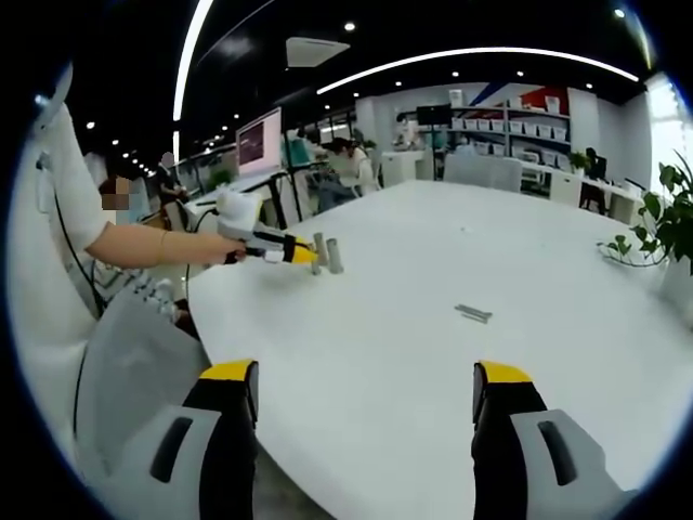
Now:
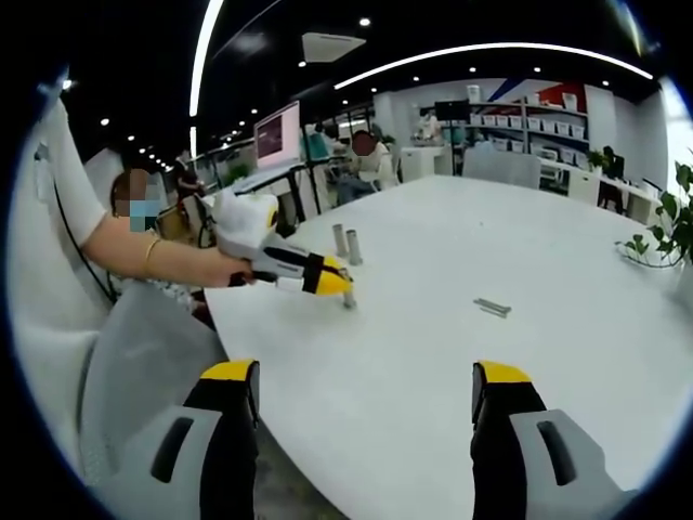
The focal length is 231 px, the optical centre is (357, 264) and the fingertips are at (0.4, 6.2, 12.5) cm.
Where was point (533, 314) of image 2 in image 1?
[516, 318]
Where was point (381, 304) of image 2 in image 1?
[364, 310]
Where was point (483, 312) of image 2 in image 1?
[464, 318]
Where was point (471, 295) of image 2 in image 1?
[452, 301]
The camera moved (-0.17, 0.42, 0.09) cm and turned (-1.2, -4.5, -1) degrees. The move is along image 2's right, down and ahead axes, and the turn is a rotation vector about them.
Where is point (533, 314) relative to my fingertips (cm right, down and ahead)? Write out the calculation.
Match in image 1: (516, 318)
Lens distortion: too large to triangulate
Depth by eye ≈ 24.3 cm
Right of the camera ≈ 24.0 cm
Down from the camera ≈ 7.0 cm
From the fingertips = (right, down, depth) - fingertips = (24.0, 7.0, 24.3) - (0.4, 6.2, 12.5) = (23.6, 0.8, 11.8) cm
Would closing now pinch that exact spot? no
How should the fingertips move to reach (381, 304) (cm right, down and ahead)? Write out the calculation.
Match in image 1: (364, 310)
Lens distortion: small
Without the rotation = (364, 310) rotated by (1.2, 4.5, 1) degrees = (381, 305)
Disparity in y = 305 - 304 = 1 px, too small to triangulate
Depth by eye ≈ 32.5 cm
Right of the camera ≈ 3.4 cm
Down from the camera ≈ 5.9 cm
From the fingertips = (right, down, depth) - fingertips = (3.4, 5.9, 32.5) - (0.4, 6.2, 12.5) = (3.0, -0.3, 20.0) cm
Would closing now pinch that exact spot? no
